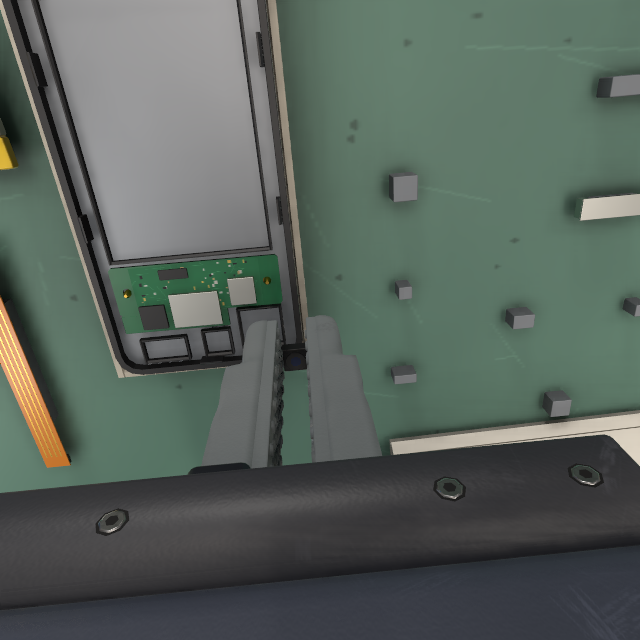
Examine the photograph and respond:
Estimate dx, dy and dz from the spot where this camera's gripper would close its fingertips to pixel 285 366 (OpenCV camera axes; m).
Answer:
(-0.003, 0.009, 0.001)

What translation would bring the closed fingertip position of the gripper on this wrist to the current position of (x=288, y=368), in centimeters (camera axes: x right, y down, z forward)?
(-0.2, 0.9, 0.1)

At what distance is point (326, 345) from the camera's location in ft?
0.454

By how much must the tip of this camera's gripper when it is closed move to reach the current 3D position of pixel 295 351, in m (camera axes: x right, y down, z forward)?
(0.001, 0.003, -0.002)

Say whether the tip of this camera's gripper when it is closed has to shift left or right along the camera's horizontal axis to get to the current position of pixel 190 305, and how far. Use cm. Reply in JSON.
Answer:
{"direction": "left", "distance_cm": 4.1}

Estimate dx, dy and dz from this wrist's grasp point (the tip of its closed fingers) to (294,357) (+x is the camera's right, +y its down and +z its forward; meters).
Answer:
(0.000, 0.005, -0.002)

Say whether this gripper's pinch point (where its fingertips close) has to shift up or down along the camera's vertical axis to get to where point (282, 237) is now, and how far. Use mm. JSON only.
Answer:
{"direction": "up", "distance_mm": 39}

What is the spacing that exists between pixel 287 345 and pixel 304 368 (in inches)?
0.41

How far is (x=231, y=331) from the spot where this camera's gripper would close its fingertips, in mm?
35

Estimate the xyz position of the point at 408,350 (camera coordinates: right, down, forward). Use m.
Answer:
(0.043, 0.015, 0.224)

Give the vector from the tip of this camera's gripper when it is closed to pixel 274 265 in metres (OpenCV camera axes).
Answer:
(-0.008, -0.029, 0.011)

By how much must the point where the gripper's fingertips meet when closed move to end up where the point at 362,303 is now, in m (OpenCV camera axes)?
(0.029, -0.016, 0.048)

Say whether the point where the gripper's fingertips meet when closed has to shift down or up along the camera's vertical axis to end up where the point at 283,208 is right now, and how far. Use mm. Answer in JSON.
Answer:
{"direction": "up", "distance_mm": 48}

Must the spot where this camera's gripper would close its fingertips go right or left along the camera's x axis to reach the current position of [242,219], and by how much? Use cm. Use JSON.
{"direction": "left", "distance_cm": 1.9}

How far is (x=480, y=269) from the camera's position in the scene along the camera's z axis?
20.8cm

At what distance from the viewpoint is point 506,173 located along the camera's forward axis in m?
0.190

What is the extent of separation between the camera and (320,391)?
117 millimetres

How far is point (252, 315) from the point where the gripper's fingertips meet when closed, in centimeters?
2.9
